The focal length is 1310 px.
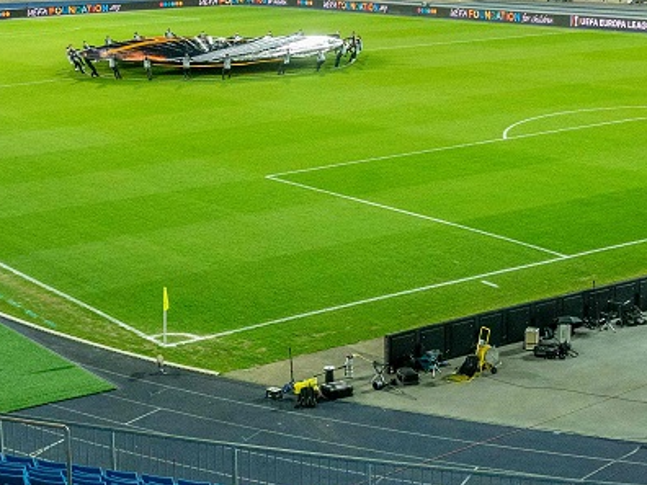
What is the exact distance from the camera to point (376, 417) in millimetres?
22684

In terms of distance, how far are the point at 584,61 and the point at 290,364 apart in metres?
47.1

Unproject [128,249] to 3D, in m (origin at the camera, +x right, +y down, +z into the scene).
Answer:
(-4.91, 0.17, 34.13)

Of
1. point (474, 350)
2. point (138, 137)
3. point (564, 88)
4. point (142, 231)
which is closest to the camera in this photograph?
point (474, 350)

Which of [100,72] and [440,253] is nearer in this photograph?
[440,253]

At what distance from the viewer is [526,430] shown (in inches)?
857

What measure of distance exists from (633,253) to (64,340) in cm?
1392

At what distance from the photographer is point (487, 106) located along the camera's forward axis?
179 feet

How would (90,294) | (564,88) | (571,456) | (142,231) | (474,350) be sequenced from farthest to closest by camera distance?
(564,88) > (142,231) > (90,294) > (474,350) > (571,456)

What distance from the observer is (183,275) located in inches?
1243

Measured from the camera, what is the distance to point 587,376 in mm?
24241

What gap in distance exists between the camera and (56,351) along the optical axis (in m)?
26.8

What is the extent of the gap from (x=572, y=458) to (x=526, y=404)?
2.59m

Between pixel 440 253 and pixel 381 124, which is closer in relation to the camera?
pixel 440 253

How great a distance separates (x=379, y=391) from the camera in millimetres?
23933

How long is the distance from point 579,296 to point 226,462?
903 centimetres

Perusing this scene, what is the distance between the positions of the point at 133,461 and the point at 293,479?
272cm

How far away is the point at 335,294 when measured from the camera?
2966cm

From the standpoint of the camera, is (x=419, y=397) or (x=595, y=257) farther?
(x=595, y=257)

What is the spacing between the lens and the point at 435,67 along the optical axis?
2648 inches

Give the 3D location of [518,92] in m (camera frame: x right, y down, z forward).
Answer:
(8.74, -6.76, 58.25)

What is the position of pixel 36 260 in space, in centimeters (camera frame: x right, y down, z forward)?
(-701, 45, 3341)

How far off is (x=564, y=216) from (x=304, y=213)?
7.30 meters
